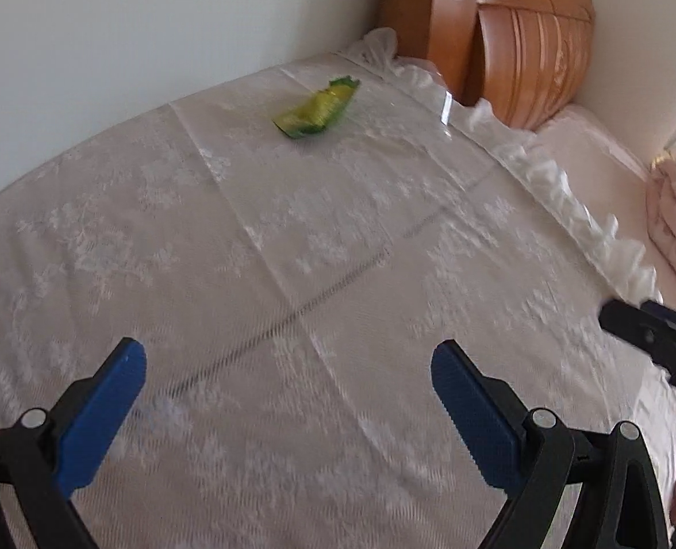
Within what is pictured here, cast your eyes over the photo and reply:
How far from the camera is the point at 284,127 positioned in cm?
33.2

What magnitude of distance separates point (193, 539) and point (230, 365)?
0.118 metres

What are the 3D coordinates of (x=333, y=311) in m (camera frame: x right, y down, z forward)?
(-0.003, 0.025, 0.244)

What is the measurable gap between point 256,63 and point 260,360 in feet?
1.200

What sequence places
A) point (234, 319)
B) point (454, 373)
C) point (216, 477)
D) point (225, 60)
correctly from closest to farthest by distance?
point (454, 373) < point (216, 477) < point (234, 319) < point (225, 60)

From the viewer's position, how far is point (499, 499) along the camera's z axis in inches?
7.68

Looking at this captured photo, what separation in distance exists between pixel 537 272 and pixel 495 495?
200 millimetres

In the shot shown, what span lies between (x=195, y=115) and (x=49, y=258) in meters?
0.215

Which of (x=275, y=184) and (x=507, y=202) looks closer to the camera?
(x=275, y=184)

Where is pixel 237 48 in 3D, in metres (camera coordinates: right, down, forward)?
(-0.113, -0.270, 0.347)

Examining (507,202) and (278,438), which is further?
(507,202)

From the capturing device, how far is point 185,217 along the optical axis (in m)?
0.262

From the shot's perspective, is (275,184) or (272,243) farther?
(275,184)

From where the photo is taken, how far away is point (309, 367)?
0.222 meters

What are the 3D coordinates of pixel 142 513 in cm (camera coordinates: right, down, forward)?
(-11.0, 14.8, 15.3)

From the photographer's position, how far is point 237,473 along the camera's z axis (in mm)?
181

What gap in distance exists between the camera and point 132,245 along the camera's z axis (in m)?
0.240

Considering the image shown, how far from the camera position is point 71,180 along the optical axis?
263mm

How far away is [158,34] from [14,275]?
0.278m

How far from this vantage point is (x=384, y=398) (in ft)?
0.725

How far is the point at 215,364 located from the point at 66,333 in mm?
115

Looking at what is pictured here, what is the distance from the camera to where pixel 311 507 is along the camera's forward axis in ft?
0.587

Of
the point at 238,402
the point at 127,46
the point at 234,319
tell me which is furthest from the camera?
the point at 127,46
